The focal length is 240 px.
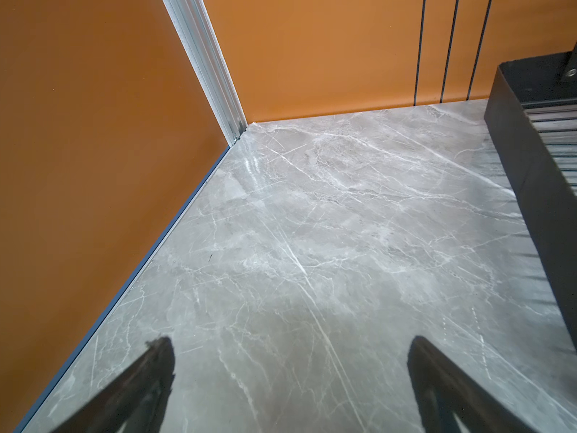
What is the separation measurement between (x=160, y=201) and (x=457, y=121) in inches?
16.97

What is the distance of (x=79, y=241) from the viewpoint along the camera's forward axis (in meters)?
0.28

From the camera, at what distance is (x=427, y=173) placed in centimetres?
26.1

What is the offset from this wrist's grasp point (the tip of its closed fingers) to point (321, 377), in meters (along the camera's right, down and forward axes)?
(0.022, 0.052, 0.070)

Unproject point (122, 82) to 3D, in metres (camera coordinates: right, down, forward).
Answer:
(-0.216, -0.163, 0.316)

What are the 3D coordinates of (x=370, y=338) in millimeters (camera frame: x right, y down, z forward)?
(58, 81, 172)

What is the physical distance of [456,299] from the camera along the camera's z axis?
0.17m

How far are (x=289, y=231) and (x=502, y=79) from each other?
240mm

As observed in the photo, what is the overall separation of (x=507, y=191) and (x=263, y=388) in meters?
0.26

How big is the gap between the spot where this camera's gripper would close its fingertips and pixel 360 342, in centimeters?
9.8

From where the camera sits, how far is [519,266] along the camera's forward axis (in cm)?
17.6

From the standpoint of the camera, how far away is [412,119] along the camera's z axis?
1.104ft

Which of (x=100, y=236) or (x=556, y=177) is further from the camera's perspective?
(x=100, y=236)

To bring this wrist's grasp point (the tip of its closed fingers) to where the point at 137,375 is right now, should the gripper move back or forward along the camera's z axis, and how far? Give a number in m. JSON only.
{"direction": "back", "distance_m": 0.022}

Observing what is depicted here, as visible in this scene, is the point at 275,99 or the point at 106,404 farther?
the point at 275,99

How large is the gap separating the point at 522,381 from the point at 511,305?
1.72 inches

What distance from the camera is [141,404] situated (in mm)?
74

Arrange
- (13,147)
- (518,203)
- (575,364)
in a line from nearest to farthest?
(575,364) → (518,203) → (13,147)

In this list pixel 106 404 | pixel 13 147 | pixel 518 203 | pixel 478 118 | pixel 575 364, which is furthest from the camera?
pixel 478 118

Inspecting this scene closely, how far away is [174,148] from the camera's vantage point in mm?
395

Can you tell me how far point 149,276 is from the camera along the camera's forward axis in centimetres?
27.1

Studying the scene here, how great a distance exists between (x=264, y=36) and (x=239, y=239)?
32.2cm

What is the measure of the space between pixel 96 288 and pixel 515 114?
1.500 feet

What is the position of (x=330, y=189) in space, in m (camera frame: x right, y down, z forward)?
(0.050, -0.030, 0.285)

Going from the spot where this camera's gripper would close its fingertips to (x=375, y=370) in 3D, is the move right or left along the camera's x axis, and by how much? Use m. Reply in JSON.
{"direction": "right", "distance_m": 0.056}

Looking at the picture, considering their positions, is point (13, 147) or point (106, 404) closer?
point (106, 404)

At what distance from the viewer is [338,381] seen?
0.528 ft
